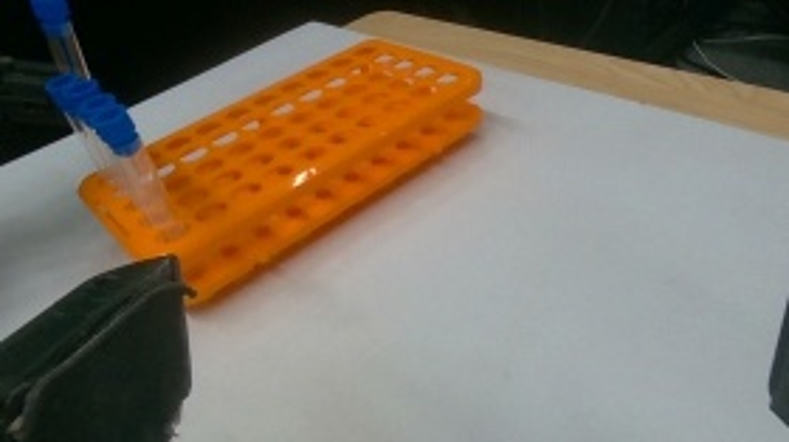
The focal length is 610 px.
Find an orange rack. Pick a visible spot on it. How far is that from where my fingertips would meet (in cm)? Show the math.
Where the fingertips would meet: pixel (464, 282), depth: about 11.2 cm
Orange rack: pixel (269, 167), depth: about 35.4 cm
Ahead = object depth - fingertip depth = 35.4 - 11.2 = 24.2 cm
Right of the fingertips: about -9.4 cm
Down from the fingertips: about -5.2 cm
Distance = sqrt(ahead^2 + right^2 + down^2) = sqrt(24.2^2 + (-9.4)^2 + (-5.2)^2) = 26.5 cm
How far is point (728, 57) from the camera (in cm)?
180.9
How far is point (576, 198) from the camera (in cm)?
36.4
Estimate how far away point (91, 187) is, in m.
0.366
